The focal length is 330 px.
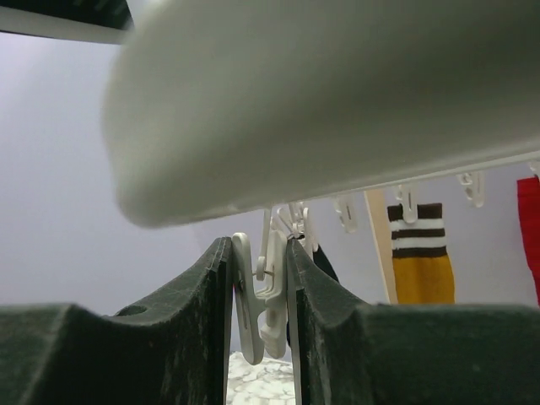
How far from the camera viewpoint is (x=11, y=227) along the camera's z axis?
0.667 metres

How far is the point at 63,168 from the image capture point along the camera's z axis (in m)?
0.752

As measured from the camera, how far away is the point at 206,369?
0.283 ft

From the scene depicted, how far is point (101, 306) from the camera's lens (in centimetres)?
77.1

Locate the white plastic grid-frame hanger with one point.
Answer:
[321, 100]

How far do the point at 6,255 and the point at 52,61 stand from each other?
17.82 inches

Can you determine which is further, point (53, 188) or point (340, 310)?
point (53, 188)

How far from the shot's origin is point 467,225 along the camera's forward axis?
512 mm

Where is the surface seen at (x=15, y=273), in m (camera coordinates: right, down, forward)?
(-0.521, 0.139, 0.662)

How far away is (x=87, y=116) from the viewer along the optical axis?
0.807 metres

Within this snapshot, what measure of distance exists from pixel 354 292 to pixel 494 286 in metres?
0.254

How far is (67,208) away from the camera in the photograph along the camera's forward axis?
74.8 cm

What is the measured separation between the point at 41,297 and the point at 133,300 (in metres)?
0.202

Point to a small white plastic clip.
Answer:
(245, 312)

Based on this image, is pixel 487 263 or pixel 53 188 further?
pixel 53 188

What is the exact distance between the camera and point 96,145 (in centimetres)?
81.3

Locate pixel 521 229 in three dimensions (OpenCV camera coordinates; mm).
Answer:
(351, 34, 462)

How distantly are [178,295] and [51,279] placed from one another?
0.782 m
